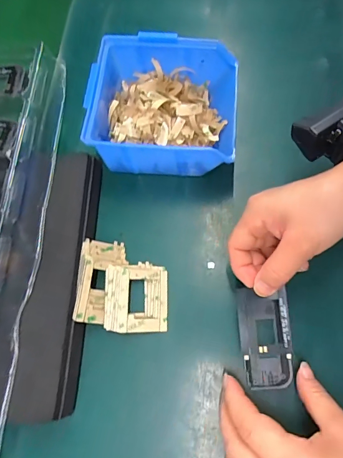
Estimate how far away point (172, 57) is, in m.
0.32
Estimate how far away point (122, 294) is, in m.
0.30
